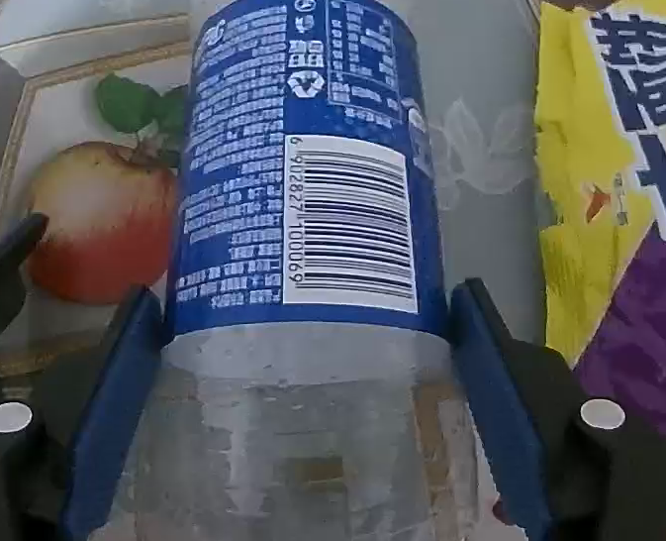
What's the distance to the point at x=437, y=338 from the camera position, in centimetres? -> 11.0 centimetres or so.
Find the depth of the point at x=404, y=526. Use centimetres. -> 9.5 centimetres.
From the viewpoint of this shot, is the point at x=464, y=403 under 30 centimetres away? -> yes
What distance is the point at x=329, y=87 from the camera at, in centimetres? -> Close to 11.8 centimetres.
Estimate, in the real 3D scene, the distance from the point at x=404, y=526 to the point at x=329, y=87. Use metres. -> The distance is about 0.083 metres.
